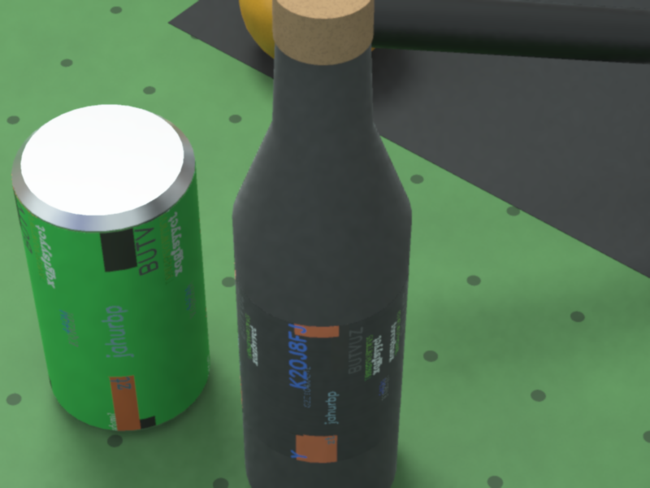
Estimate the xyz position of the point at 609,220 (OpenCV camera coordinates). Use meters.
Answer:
(0.130, -0.011, 0.721)

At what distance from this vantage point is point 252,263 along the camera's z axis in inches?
20.33

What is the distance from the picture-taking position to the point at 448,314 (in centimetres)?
68.1

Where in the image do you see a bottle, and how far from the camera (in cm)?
(322, 264), 50.4 cm

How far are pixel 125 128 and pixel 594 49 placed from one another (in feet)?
0.61

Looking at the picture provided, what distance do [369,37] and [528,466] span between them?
228 mm

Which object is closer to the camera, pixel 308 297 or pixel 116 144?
pixel 308 297

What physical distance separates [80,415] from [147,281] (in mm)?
86

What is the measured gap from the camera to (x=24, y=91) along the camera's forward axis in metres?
0.78

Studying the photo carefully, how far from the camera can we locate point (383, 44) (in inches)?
23.84

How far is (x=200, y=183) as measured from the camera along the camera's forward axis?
737 mm

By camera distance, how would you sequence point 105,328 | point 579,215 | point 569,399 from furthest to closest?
point 579,215 → point 569,399 → point 105,328

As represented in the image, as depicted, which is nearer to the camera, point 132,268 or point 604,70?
point 132,268

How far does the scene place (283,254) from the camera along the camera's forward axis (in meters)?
0.51

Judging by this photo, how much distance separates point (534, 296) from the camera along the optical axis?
2.258 feet

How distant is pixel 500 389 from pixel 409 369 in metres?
0.04

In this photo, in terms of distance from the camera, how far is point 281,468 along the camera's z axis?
23.09 inches

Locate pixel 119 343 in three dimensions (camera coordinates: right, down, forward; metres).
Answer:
(-0.077, 0.037, 0.592)
